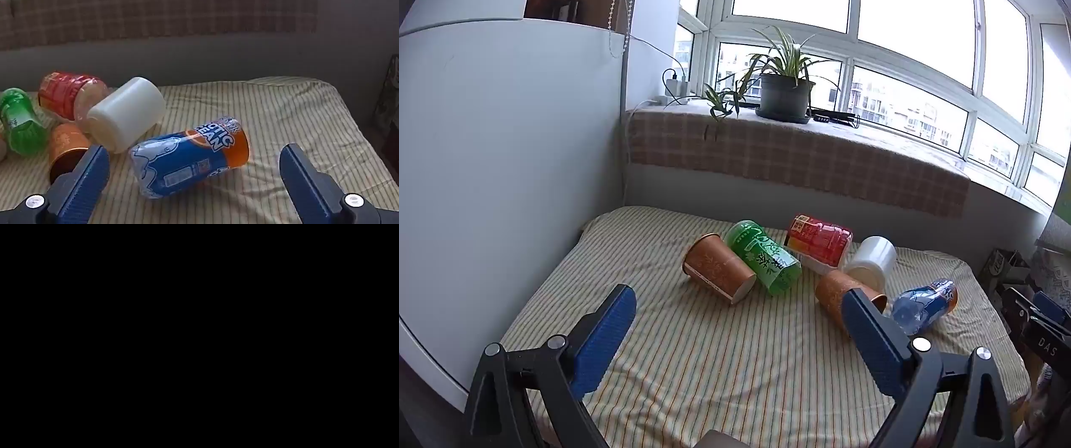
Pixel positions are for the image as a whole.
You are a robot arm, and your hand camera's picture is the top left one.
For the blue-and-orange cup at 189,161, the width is 2.2 in.
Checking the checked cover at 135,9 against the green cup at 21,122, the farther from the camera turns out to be the checked cover.
